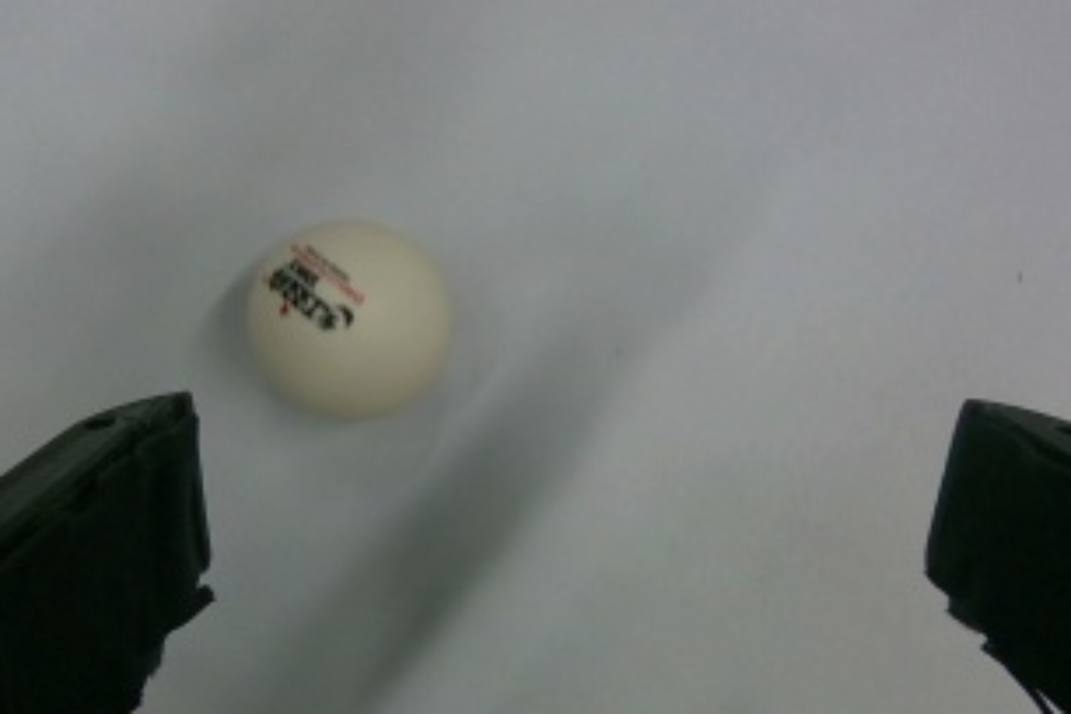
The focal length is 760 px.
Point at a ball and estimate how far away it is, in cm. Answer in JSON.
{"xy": [351, 302], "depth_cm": 13.5}
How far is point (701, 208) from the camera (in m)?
0.18
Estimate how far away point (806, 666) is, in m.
0.18
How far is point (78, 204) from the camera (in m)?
0.17
